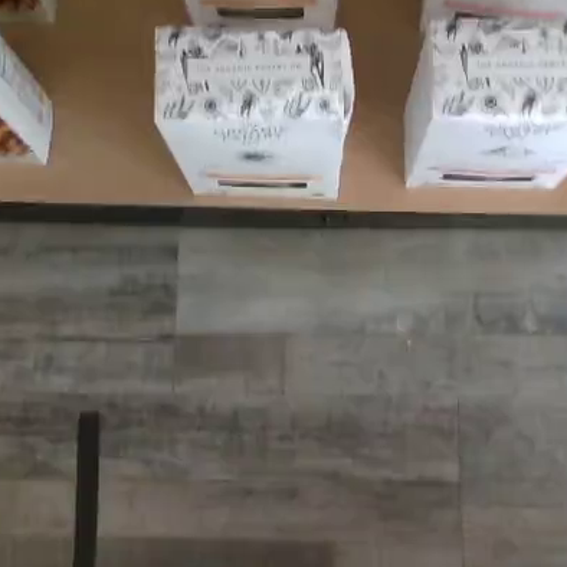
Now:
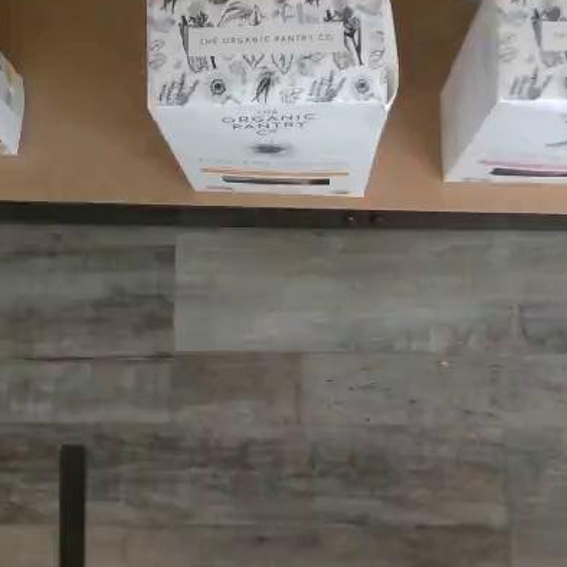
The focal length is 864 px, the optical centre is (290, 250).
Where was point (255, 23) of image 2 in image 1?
[240, 55]
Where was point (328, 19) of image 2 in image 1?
[298, 52]
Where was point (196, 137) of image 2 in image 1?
[194, 146]
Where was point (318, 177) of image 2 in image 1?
[296, 181]
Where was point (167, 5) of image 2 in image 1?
[171, 41]
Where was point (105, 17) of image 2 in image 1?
[120, 48]
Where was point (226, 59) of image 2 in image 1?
[217, 84]
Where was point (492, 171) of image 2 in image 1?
[443, 177]
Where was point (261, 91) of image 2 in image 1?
[244, 109]
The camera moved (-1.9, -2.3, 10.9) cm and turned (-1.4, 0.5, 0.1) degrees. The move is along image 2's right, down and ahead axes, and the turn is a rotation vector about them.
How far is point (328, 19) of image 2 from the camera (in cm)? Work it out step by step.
Match in image 1: (298, 52)
Lens distortion: small
Corrected for the turn = (298, 52) rotated by (1.4, -0.5, -0.1) degrees = (290, 30)
Disparity in x = 290 − 328 = -38 px
Pixels from centre = 290 − 290 = 0 px
Depth = (focal length × move right − pixels from centre × move ahead) / disparity = (864 × (-1.9) − 0 × 10.9) / (-38) = (-1641.6 − 0) / (-38) = -1641.6 / (-38) = 43.2 cm
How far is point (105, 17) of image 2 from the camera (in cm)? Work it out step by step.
Match in image 1: (120, 48)
Lens distortion: small
Corrected for the turn = (120, 48) rotated by (1.4, -0.5, -0.1) degrees = (111, 26)
Disparity in y = 26 − 17 = 9 px, too small to triangulate
Depth ≈ 62.9 cm
